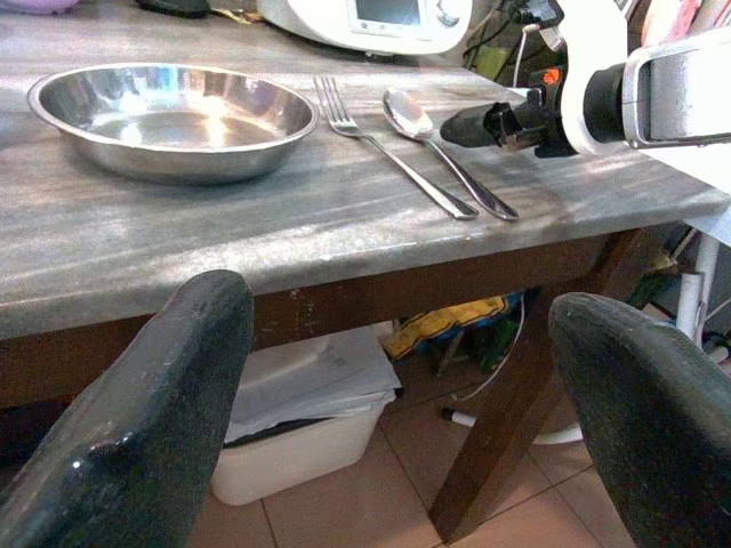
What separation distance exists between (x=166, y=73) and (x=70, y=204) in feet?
0.442

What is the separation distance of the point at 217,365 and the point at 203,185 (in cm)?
20.1

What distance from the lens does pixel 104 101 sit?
0.286 metres

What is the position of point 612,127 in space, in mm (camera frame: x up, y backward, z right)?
(86, -272, 144)

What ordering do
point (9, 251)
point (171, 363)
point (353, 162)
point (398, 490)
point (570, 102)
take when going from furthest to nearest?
point (398, 490) → point (353, 162) → point (570, 102) → point (9, 251) → point (171, 363)

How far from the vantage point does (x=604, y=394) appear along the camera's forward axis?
0.263 ft

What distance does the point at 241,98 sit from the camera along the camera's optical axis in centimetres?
32.8

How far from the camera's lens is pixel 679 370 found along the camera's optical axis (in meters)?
0.066

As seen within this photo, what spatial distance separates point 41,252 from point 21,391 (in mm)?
61

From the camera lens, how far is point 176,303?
0.080 metres

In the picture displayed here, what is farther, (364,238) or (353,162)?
(353,162)

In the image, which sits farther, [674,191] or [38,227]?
[674,191]

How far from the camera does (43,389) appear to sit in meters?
0.203

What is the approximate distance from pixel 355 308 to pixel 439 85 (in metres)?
0.396

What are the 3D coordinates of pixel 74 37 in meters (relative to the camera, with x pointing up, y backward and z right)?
(0.241, -0.468, -0.303)

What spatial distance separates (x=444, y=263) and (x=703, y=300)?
2.016 ft

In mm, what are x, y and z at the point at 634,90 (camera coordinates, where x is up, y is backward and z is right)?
(97, -245, 142)

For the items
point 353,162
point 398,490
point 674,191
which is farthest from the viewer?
point 398,490

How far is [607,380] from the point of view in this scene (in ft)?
0.262

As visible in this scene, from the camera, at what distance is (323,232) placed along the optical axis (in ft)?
0.810

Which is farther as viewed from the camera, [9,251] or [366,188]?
[366,188]

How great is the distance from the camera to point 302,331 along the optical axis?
0.872 ft

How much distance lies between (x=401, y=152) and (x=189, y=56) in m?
0.282
